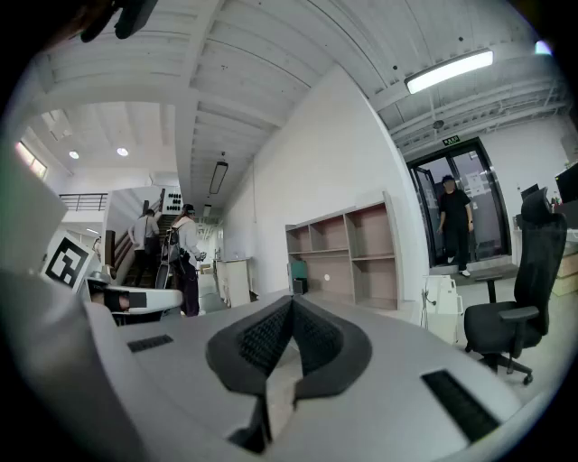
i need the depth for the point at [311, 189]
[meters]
1.189m.
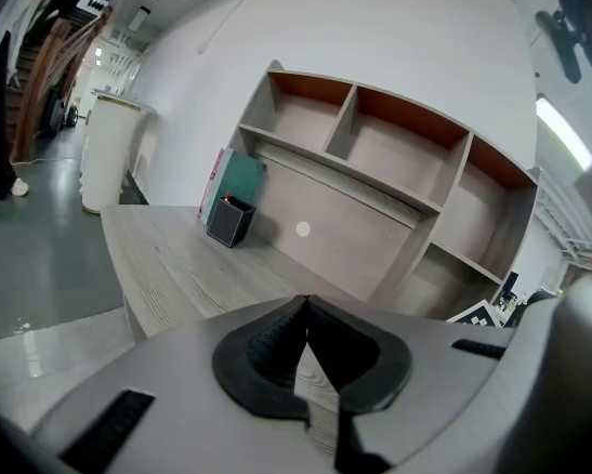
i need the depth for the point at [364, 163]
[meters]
0.435m.
